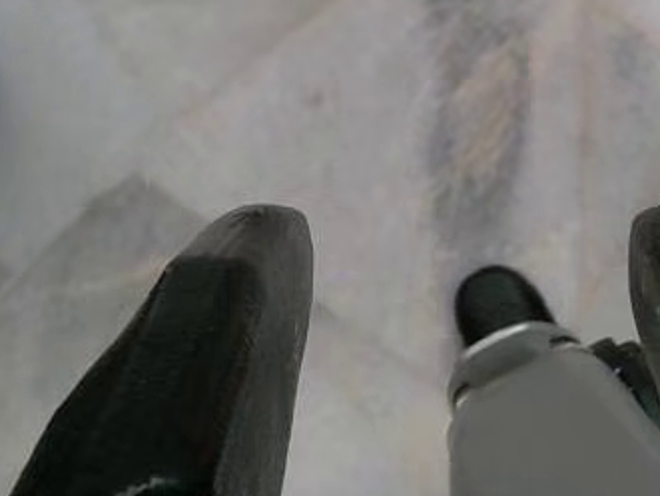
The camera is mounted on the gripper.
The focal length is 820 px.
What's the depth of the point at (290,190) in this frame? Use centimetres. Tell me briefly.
66 cm or so.
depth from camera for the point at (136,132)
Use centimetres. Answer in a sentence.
The camera is 68 cm from the point at (136,132).
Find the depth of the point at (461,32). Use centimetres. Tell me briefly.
63 cm.
